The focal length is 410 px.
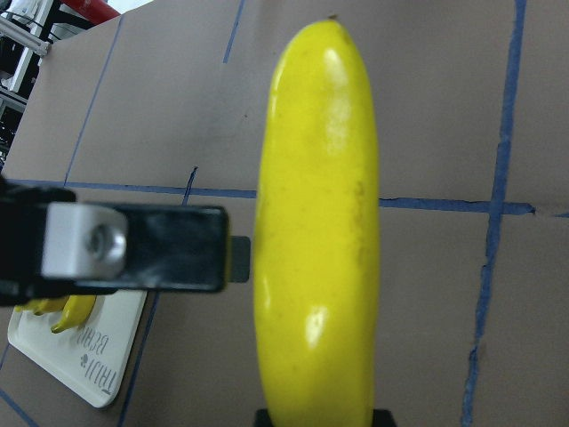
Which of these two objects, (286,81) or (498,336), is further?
(498,336)

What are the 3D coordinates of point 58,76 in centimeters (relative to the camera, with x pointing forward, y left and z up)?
(104.9, 58.2, 34.6)

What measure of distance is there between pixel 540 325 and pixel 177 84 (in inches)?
24.06

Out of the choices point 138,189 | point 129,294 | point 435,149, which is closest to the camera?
point 435,149

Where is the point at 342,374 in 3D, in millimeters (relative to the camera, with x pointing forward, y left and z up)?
(113, -16, -45)

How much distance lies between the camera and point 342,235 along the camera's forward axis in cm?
11.4

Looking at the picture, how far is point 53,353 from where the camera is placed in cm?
66.9

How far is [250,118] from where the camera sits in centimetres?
55.2

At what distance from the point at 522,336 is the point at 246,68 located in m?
0.473

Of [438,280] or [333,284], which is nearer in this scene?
[333,284]

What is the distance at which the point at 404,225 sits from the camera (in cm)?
37.8

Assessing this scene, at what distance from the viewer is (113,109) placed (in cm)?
80.5

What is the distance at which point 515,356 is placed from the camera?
0.299 meters

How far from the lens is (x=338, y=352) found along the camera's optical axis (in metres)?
0.113

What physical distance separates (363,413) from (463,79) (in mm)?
354

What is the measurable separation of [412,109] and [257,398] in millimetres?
330

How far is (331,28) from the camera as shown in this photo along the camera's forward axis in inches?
5.22

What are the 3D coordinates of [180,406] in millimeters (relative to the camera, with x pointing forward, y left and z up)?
(477, 123, -225)

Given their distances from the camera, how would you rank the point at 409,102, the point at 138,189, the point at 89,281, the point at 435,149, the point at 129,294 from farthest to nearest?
the point at 138,189 > the point at 129,294 > the point at 409,102 > the point at 435,149 > the point at 89,281

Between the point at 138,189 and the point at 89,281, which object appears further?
the point at 138,189

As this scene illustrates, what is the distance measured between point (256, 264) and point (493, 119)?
0.315 meters

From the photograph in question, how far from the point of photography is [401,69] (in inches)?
16.93

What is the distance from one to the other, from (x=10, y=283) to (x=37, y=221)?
20 millimetres
